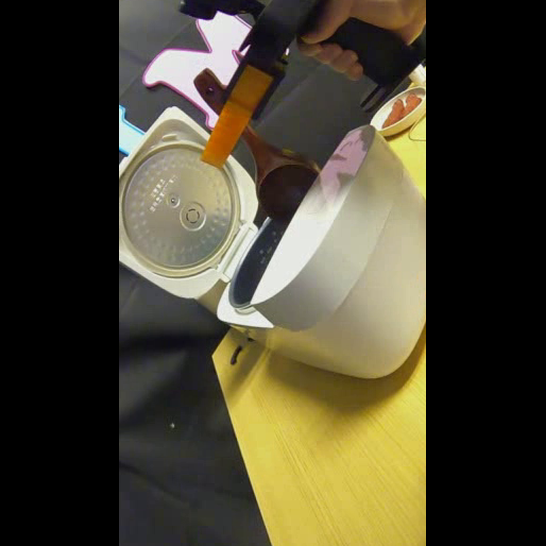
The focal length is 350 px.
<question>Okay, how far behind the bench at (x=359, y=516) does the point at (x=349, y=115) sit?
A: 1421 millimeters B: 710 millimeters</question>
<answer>B</answer>
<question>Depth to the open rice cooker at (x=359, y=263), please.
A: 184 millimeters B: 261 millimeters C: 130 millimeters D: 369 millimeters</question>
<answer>B</answer>
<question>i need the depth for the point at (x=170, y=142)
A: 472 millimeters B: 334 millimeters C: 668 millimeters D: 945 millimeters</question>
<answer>A</answer>
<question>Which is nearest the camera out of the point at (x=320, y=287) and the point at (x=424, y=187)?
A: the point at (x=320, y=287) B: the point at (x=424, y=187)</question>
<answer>A</answer>
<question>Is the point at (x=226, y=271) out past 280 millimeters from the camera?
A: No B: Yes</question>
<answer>B</answer>
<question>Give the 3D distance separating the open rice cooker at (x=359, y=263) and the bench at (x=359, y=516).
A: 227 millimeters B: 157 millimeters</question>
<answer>A</answer>
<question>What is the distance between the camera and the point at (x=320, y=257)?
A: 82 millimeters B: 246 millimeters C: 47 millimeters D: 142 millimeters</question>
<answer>B</answer>
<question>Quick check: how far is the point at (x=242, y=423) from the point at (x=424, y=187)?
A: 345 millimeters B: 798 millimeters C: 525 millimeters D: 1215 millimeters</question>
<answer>C</answer>
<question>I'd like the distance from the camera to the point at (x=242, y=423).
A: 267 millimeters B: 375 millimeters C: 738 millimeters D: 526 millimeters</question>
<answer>D</answer>
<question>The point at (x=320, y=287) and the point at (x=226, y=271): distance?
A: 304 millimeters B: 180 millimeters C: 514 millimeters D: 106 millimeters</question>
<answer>A</answer>
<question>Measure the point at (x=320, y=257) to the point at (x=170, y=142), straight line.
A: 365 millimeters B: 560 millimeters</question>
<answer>A</answer>
